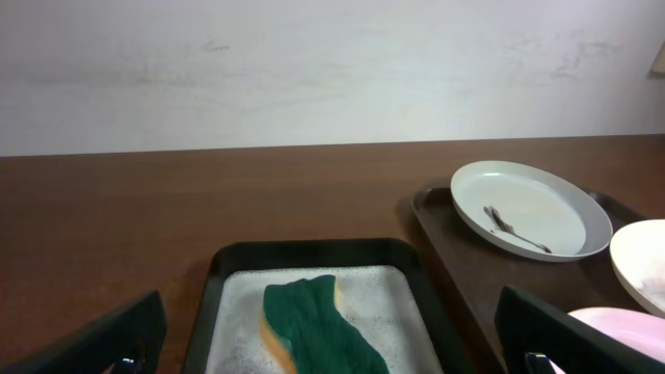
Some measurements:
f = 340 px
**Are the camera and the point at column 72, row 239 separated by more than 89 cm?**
no

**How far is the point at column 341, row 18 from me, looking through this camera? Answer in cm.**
53.8

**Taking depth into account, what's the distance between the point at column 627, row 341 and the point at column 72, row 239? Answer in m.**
0.550

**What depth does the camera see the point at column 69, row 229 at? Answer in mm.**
387

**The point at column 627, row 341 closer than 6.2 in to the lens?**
no

